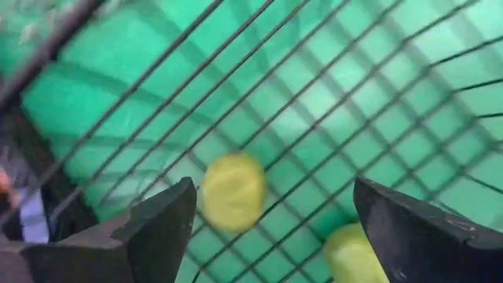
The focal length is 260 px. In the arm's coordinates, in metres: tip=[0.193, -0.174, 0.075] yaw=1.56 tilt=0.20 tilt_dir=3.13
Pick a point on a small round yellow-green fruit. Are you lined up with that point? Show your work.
Small round yellow-green fruit: pixel (233, 185)
Going straight down, the gripper lands at: (267, 151)
Gap right in the image ≈ -0.024 m
Gap up in the image ≈ -0.013 m
Image right, in the arm's axes = (cos(yaw), sin(yaw)) = (cos(1.56), sin(1.56)) = (0.011, 1.000)
Image up, in the arm's axes = (-sin(yaw), cos(yaw)) = (-1.000, 0.011)
Move = gap right × image right + gap up × image up = -0.024 × (0.011, 1.000) + (-0.013) × (-1.000, 0.011) = (0.013, -0.024) m
Target = tip + move = (0.193, -0.174) + (0.013, -0.024) = (0.206, -0.198) m
Distance to move = √(0.013² + (-0.024)²) = 0.027 m
Lined up (within 0.02 m)? 0.027 ≥ 0.02, so no
